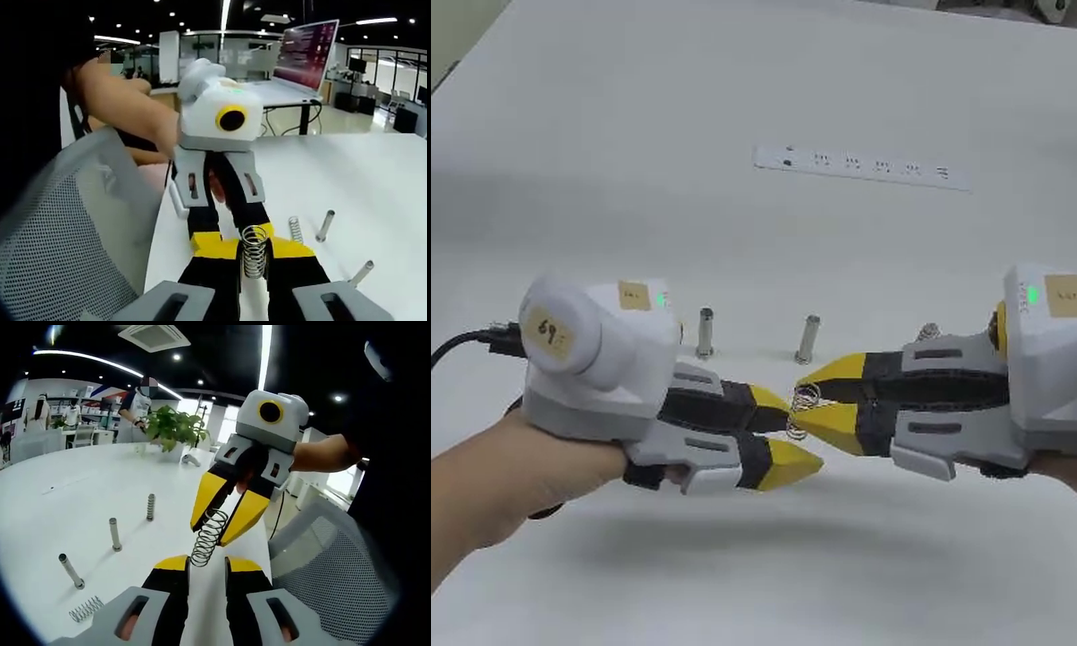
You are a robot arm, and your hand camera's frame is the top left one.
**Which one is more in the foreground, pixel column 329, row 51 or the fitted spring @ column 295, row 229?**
fitted spring @ column 295, row 229

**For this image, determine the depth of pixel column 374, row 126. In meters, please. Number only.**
2.899

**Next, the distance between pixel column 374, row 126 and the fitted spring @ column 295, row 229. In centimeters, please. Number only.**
427.3

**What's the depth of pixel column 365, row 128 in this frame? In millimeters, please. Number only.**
2796

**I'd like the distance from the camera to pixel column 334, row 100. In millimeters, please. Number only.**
3976

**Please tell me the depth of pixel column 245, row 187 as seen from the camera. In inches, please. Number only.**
6.9

